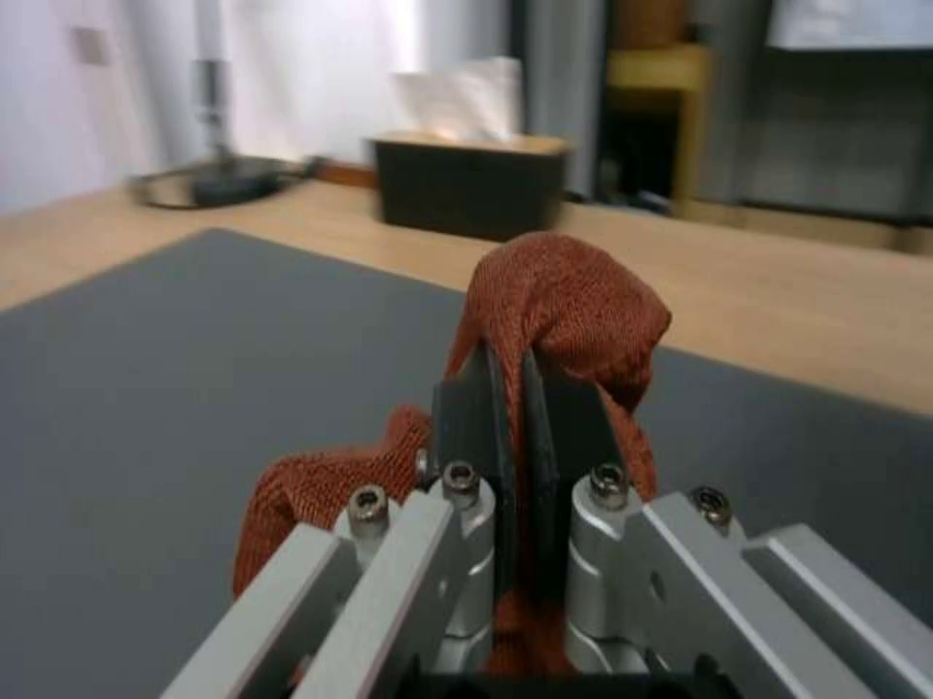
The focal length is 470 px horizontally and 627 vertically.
Query: Which sits in front relative to the camera, the towel at (545,292) or the tissue box at (490,190)?
Result: the towel
Query: How long is the tissue box at (490,190), as best you can tell in millimetres?
Result: 228 millimeters
Query: The towel at (545,292) and the tissue box at (490,190): distance in millimetres?
Result: 421 millimeters
